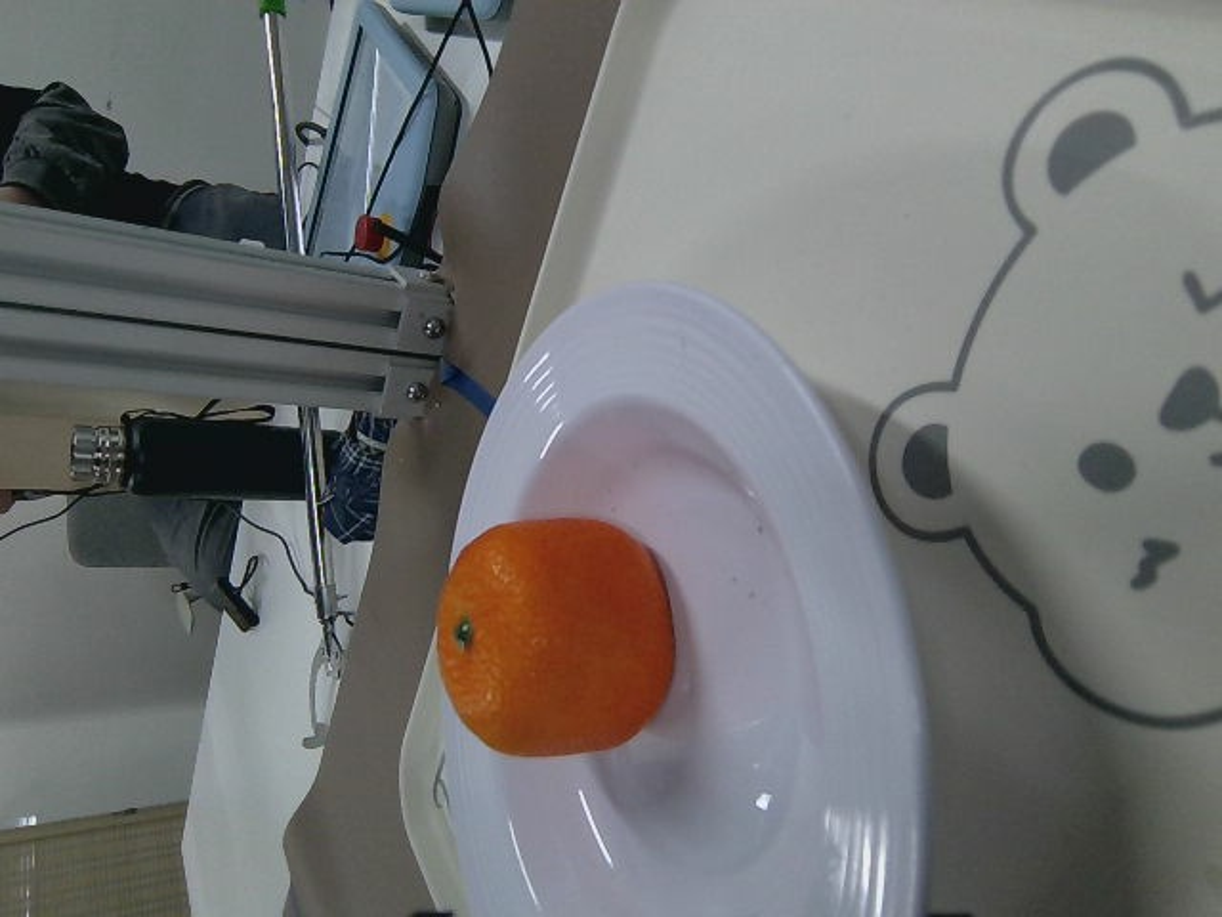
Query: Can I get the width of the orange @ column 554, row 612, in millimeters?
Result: 64
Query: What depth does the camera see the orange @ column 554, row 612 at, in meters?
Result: 0.227
